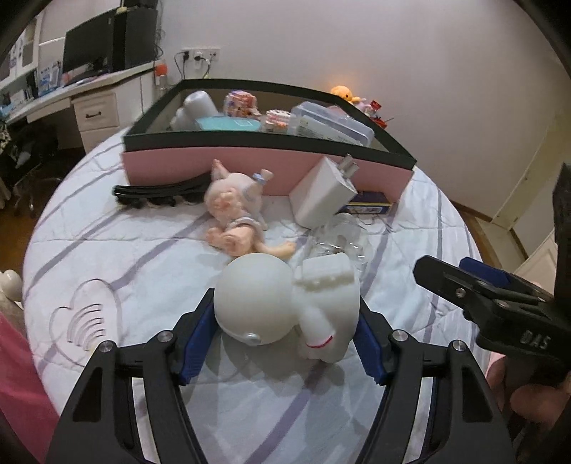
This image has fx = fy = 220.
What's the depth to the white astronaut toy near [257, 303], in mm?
~86 millimeters

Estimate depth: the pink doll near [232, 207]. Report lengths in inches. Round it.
~5 inches

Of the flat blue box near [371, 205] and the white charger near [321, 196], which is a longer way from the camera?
the flat blue box

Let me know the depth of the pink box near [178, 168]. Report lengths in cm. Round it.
~16 centimeters

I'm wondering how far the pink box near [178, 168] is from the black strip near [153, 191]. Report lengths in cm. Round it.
~3 centimeters

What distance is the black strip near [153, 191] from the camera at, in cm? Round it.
~15 centimeters

